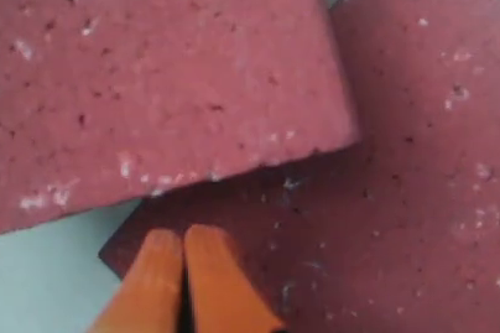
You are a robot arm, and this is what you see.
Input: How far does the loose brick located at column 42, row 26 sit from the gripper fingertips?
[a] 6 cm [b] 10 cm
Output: a
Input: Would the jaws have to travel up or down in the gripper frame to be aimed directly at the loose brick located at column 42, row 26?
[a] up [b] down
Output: a
